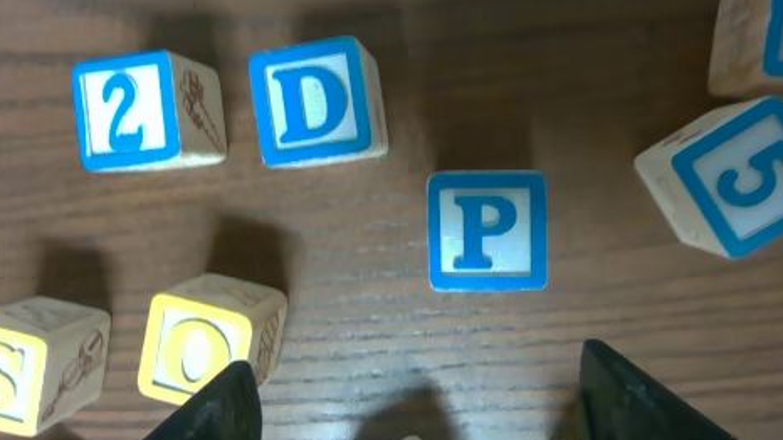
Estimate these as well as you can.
Which way would a fan aimed from the yellow-lettered cube at pixel (215,321) at the blue-faced block at pixel (484,204) push the air, left or right as seen by the camera?
A) left
B) right
B
Would the blue-faced block at pixel (484,204) have a bigger row number than the yellow-lettered cube at pixel (215,321) in an image array where row 0 is the top?
A) yes
B) no
B
After the yellow-lettered cube at pixel (215,321) and the blue-faced block at pixel (484,204) trade places, the yellow-lettered cube at pixel (215,321) ends up on which side of where it started in the image, left or right?
A) left
B) right
B
